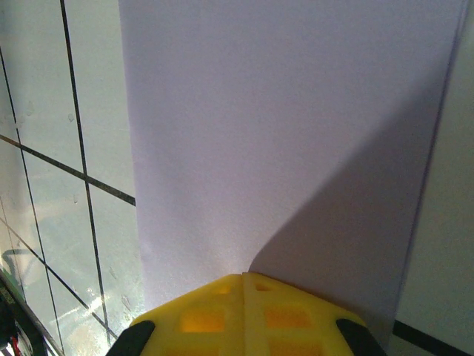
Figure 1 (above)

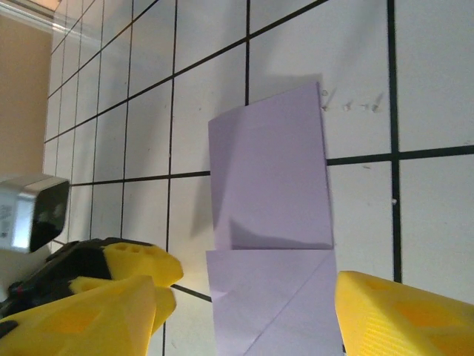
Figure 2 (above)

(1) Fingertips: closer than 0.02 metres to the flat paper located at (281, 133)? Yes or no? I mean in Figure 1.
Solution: No
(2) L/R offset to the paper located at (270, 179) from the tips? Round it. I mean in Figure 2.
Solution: 0.02 metres right
